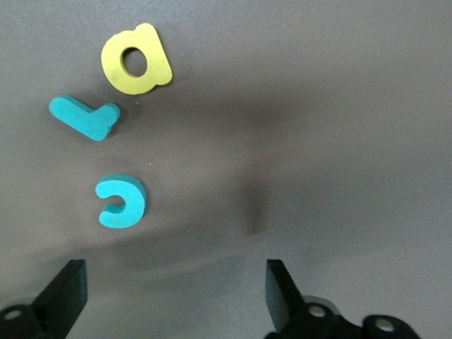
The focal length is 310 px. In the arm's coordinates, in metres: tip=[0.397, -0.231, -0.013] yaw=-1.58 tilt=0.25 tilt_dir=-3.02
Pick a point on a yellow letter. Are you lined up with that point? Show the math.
Yellow letter: pixel (144, 39)
Where the gripper would land: (176, 267)
Error right in the image ≈ -0.008 m
Error up in the image ≈ 0.114 m
Image right, in the arm's axes = (cos(yaw), sin(yaw)) = (cos(-1.58), sin(-1.58)) = (-0.009, -1.000)
Image up, in the arm's axes = (-sin(yaw), cos(yaw)) = (1.000, -0.009)
Move = error right × image right + error up × image up = -0.008 × (-0.009, -1.000) + 0.114 × (1.000, -0.009) = (0.114, 0.007) m
Target = tip + move = (0.397, -0.231) + (0.114, 0.007) = (0.511, -0.224) m
Length of the move = √(0.114² + 0.007²) = 0.114 m
Lined up (within 0.02 m)? 0.114 ≥ 0.02, so no
